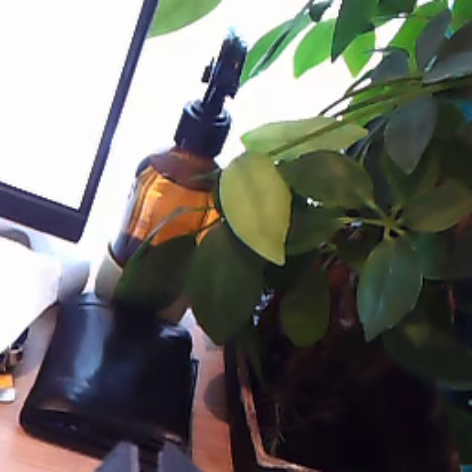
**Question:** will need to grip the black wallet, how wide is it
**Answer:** roughly 8.8 cm

